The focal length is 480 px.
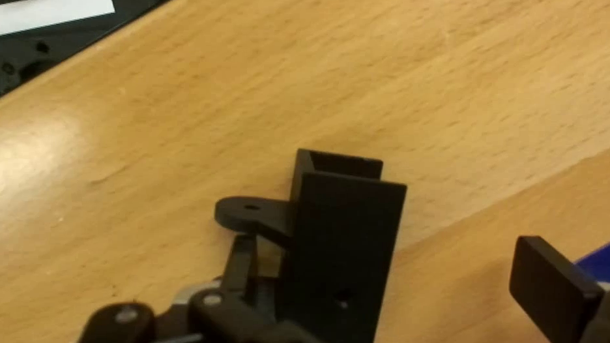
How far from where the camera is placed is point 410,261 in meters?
0.183

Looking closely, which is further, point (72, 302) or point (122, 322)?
point (72, 302)

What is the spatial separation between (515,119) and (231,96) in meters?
0.100

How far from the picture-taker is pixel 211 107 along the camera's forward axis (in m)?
0.164

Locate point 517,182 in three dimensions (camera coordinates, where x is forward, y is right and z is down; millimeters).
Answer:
(177, 78, 4)

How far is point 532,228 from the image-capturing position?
0.596ft

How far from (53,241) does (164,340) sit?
0.089 metres

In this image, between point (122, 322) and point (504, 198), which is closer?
point (122, 322)

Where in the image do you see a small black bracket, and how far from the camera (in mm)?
(343, 255), 145 mm

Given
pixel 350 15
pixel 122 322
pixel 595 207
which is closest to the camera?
pixel 122 322

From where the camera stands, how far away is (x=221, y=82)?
163mm

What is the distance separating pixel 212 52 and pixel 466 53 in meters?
0.085

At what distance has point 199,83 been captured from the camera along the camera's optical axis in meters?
0.162

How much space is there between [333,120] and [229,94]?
0.037 m

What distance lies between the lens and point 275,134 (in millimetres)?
168

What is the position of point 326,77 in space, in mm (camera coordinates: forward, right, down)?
(164, 7, -32)

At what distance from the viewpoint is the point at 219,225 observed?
0.175m

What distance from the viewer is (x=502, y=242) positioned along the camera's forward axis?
18.3 cm
